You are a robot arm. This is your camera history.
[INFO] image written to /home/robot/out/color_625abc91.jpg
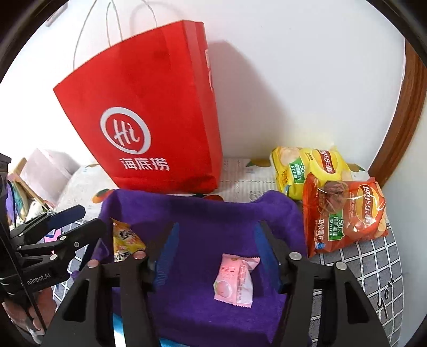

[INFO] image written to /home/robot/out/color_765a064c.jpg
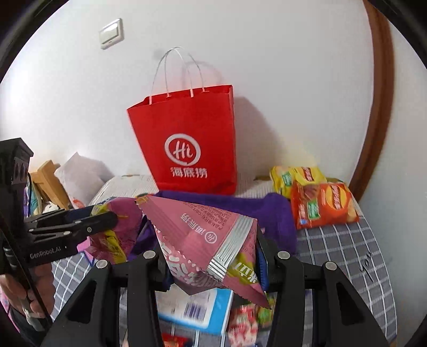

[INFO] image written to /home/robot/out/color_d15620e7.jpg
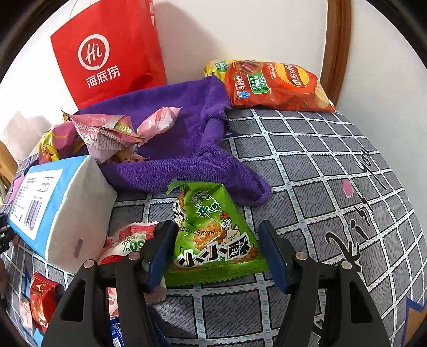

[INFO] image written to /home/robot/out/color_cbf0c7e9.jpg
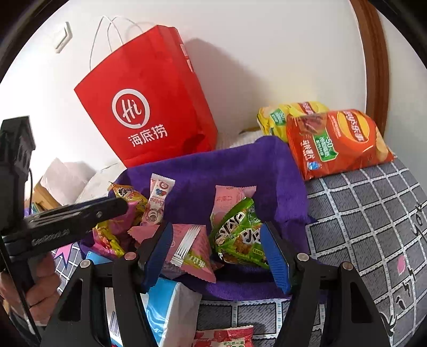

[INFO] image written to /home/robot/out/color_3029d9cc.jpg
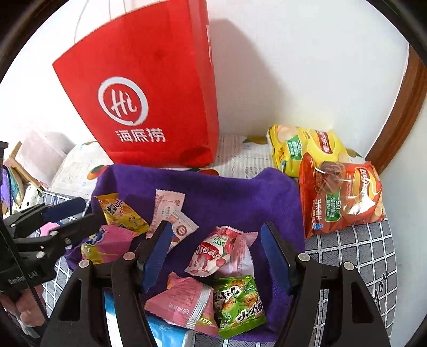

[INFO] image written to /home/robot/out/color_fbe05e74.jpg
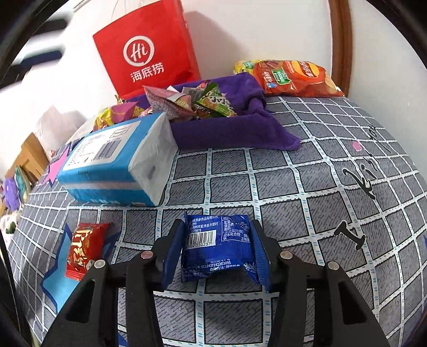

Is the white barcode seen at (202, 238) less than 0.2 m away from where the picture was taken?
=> yes
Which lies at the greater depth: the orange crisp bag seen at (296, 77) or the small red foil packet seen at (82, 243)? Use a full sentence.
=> Between the orange crisp bag seen at (296, 77) and the small red foil packet seen at (82, 243), the one lying at greater depth is the orange crisp bag.
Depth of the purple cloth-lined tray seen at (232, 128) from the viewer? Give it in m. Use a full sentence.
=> The image puts the purple cloth-lined tray seen at (232, 128) at a depth of 0.170 m.
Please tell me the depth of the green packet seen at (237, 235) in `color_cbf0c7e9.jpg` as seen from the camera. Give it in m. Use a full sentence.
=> Measured from the camera, the green packet seen at (237, 235) in `color_cbf0c7e9.jpg` is 0.132 m away.
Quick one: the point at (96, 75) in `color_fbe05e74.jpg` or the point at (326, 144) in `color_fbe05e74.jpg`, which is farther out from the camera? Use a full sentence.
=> Of the point at (326, 144) in `color_fbe05e74.jpg` and the point at (96, 75) in `color_fbe05e74.jpg`, the more remote from the camera is the point at (96, 75) in `color_fbe05e74.jpg`.
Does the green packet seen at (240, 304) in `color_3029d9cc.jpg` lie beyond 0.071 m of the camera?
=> yes
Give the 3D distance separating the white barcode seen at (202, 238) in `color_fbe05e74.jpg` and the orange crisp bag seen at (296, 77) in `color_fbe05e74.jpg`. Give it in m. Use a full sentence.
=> The segment joining the white barcode seen at (202, 238) in `color_fbe05e74.jpg` and the orange crisp bag seen at (296, 77) in `color_fbe05e74.jpg` has a length of 0.331 m.
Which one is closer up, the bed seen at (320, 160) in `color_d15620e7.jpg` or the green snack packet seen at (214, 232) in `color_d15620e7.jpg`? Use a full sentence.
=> In the comparison between the bed seen at (320, 160) in `color_d15620e7.jpg` and the green snack packet seen at (214, 232) in `color_d15620e7.jpg`, the closer to the camera is the green snack packet.
